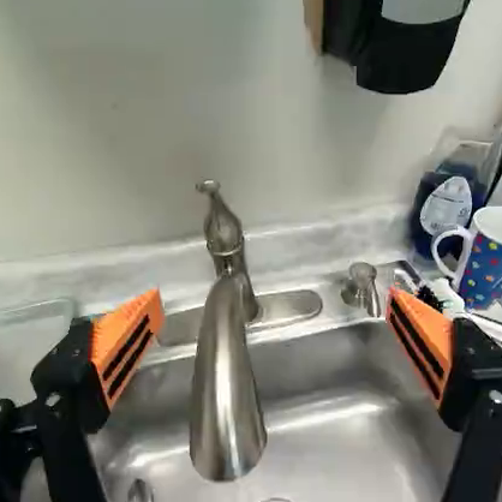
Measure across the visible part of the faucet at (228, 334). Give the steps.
True size ≈ 24.0 cm
Edge pixels: (228, 207), (228, 479)
Apparent size = 479 - 207 = 272 px
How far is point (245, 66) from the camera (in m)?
0.33
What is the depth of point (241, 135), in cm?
38.1
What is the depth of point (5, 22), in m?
0.26
